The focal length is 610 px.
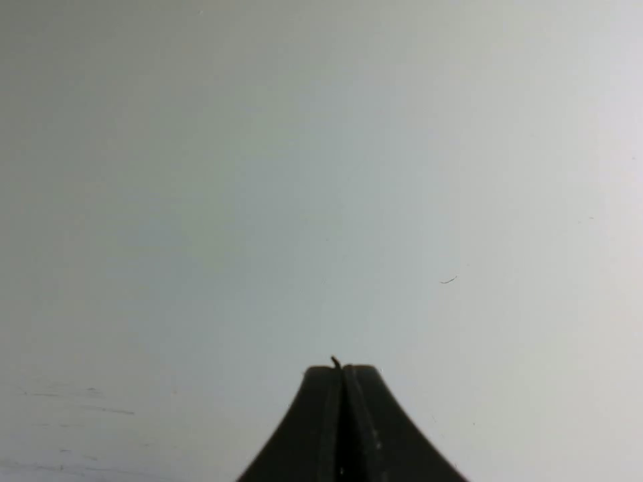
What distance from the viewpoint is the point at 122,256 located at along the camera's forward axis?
0.792 m

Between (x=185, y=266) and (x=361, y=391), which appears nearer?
(x=361, y=391)

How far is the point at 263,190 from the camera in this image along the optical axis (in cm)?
78.4

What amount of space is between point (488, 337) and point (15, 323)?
615 millimetres

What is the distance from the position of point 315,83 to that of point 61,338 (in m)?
0.468

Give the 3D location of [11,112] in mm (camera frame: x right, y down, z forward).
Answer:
(-405, -168, 801)

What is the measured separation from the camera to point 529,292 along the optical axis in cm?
77.3

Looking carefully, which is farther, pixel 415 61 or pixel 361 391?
pixel 415 61

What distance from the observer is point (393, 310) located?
77.8 centimetres

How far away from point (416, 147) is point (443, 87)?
82 millimetres

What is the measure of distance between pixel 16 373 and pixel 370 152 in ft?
1.791

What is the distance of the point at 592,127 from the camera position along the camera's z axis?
76.9 cm

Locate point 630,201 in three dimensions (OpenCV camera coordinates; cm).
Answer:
(38.8, -5.0, 76.7)

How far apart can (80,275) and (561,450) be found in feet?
2.156

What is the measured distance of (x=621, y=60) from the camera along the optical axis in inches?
30.13

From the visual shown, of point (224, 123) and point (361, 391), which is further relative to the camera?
point (224, 123)

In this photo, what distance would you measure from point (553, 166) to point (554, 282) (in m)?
0.148

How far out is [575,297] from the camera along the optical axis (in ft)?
2.527

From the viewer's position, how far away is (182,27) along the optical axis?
790 mm

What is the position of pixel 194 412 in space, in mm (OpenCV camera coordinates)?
(-165, 224, 788)

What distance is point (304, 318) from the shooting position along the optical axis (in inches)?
30.78
